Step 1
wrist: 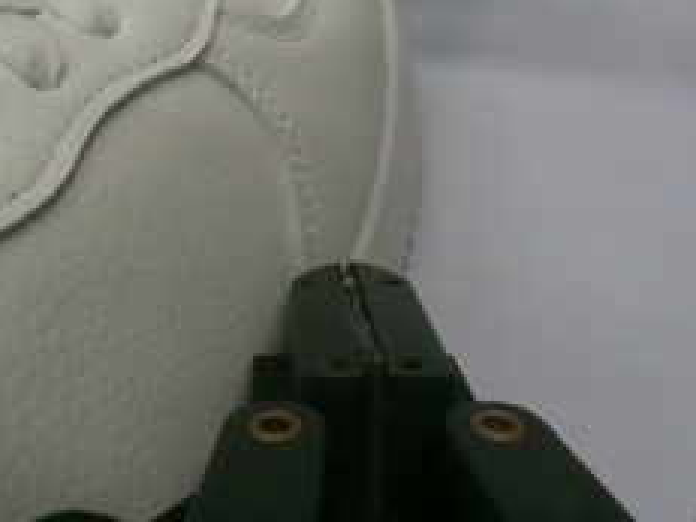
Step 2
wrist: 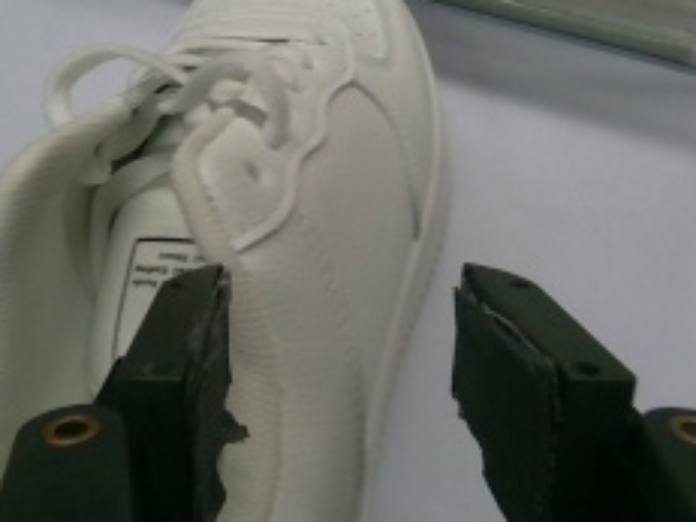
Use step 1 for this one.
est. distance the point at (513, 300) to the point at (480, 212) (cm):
2
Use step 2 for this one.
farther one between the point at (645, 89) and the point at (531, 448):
point at (645, 89)
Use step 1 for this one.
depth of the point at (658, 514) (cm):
12
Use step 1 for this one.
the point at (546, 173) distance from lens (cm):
16
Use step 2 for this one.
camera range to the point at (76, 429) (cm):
7
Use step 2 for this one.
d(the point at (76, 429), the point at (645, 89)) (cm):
25
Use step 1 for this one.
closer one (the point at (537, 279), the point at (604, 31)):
point at (537, 279)
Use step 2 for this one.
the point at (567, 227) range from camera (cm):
23
